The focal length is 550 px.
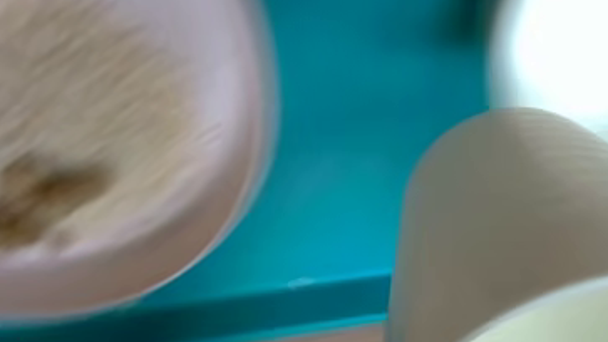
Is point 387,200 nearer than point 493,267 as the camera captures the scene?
No

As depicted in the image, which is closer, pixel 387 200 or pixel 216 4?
pixel 216 4

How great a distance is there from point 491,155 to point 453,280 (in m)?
0.043

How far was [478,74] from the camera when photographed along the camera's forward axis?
0.203 meters

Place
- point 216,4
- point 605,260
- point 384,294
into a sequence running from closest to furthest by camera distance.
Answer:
1. point 605,260
2. point 216,4
3. point 384,294

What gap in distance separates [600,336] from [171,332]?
0.182 metres

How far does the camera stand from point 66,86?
0.606 ft

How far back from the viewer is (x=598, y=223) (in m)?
0.075

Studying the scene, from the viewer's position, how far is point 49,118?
0.186 metres

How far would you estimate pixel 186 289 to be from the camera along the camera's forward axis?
0.246m

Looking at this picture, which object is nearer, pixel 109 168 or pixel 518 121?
pixel 518 121

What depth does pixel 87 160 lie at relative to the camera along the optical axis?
7.62 inches

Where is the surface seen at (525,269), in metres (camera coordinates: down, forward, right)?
(0.013, 0.071, 0.030)

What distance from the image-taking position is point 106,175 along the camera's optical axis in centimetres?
19.8

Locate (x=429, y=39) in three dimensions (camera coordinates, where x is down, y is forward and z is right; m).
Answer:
(-0.048, 0.196, 0.046)

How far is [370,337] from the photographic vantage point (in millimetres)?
271

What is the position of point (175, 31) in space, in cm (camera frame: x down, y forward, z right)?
(-4.5, 18.6, -4.1)

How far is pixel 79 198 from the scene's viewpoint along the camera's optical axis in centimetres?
19.5

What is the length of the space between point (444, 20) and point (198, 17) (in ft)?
0.276

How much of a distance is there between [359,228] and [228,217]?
6.0 cm

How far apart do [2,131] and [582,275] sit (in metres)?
0.177

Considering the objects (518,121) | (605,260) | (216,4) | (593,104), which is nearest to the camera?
(605,260)

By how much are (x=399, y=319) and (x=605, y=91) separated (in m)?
0.166
